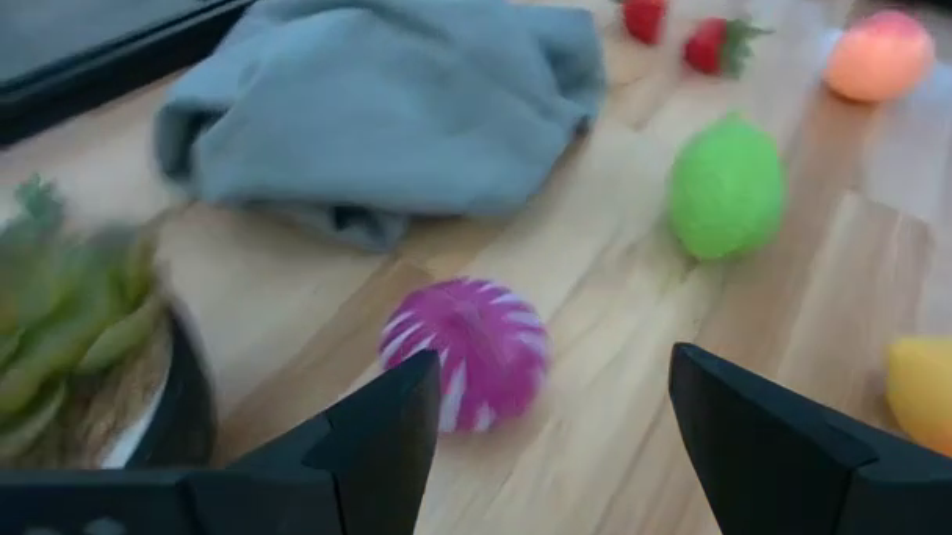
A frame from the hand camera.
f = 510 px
Are the gripper and the purple striped ball aligned to within 4 centimeters? True or false? Answer: true
How much reach is still needed along the approach axis to get level with the purple striped ball? Answer: 3.9 centimeters
